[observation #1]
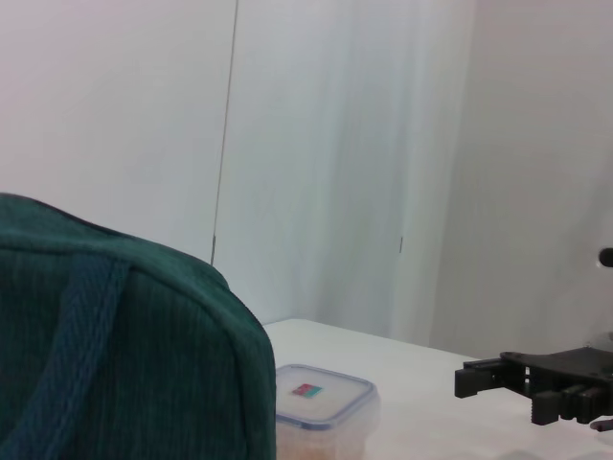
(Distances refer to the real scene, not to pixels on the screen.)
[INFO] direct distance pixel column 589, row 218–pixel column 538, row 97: 0.33 m
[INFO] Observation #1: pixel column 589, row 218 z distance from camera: 1.46 m
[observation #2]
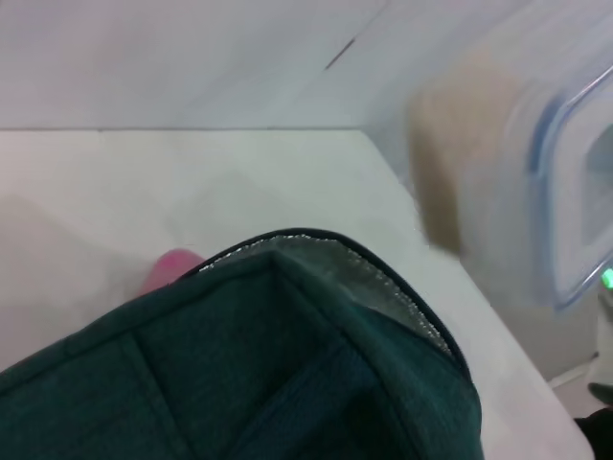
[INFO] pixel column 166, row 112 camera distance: 0.53 m
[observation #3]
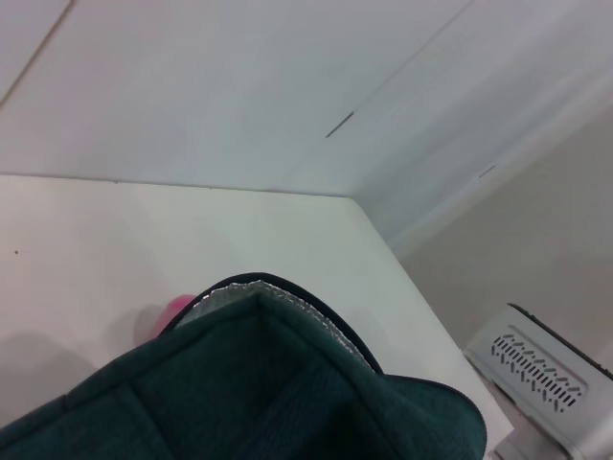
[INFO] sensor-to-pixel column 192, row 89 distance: 0.46 m
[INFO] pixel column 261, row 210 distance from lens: 0.70 m
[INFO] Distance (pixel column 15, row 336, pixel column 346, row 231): 0.55 m
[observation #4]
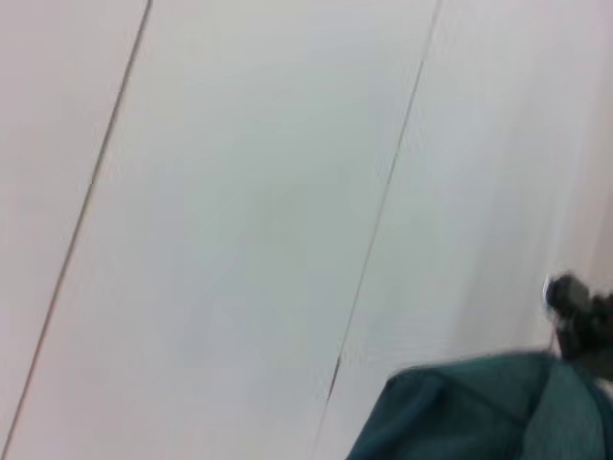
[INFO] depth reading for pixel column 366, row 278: 0.70 m
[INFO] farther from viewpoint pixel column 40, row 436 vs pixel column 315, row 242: Pixel column 315, row 242
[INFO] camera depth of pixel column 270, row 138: 0.53 m
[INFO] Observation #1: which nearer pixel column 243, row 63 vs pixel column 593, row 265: Pixel column 243, row 63
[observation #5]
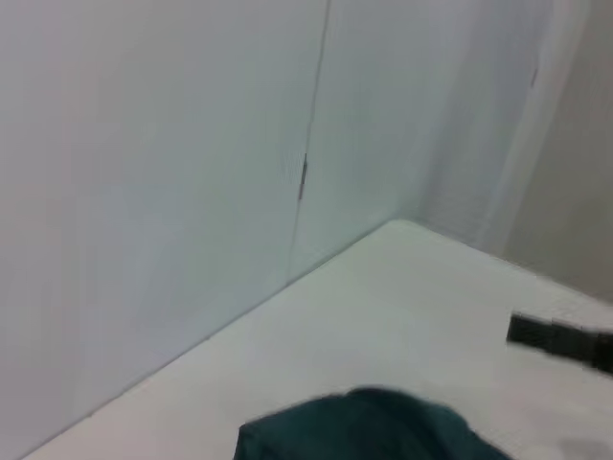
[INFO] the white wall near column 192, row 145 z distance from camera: 0.41 m
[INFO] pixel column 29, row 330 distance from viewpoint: 0.36 m
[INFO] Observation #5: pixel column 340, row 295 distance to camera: 0.63 m
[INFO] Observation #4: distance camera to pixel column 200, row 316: 0.51 m
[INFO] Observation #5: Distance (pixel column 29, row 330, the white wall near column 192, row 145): 0.16 m
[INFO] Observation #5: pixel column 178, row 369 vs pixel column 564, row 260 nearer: Pixel column 178, row 369
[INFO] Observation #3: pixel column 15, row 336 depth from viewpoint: 0.36 m
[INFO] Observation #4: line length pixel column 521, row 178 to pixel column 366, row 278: 0.45 m
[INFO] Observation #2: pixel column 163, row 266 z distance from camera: 0.41 m
